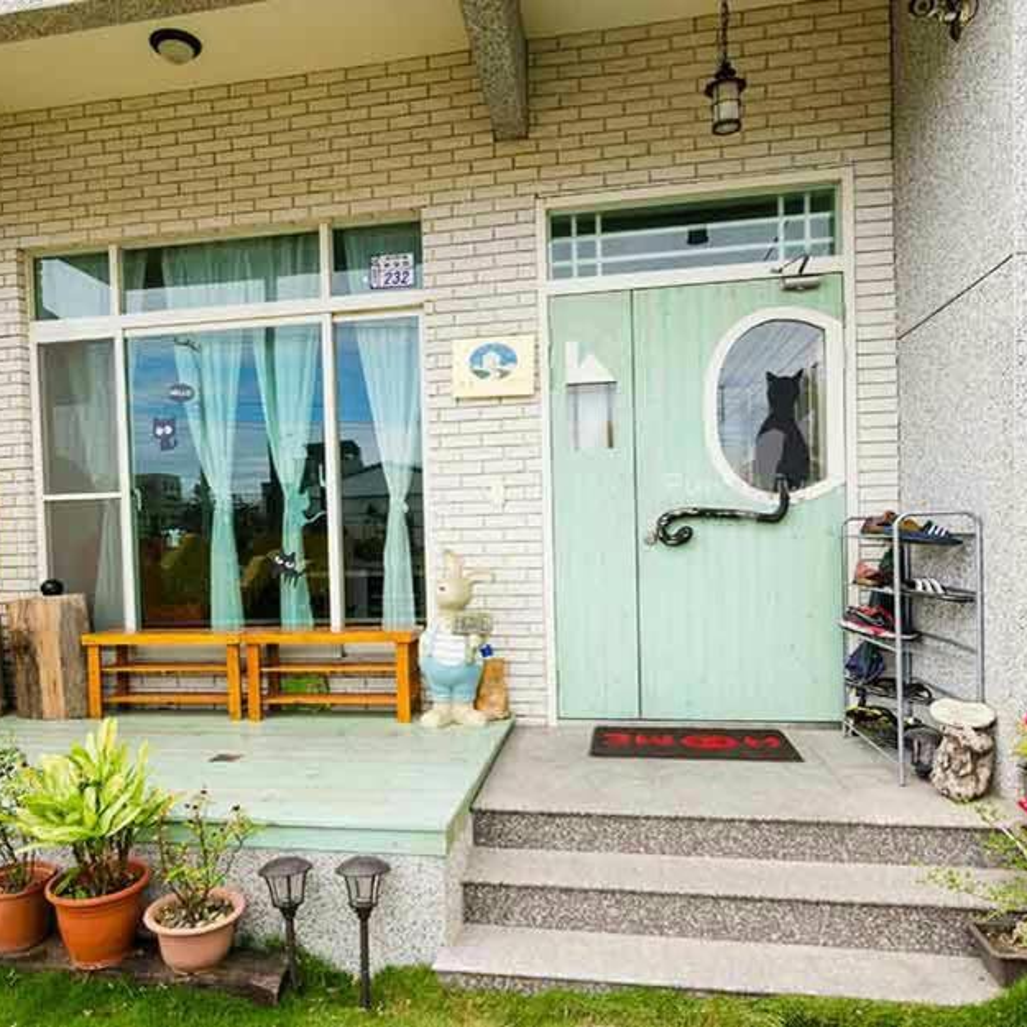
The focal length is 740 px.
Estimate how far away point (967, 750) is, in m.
2.764
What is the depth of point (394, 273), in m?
4.129
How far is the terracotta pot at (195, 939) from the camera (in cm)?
235.0
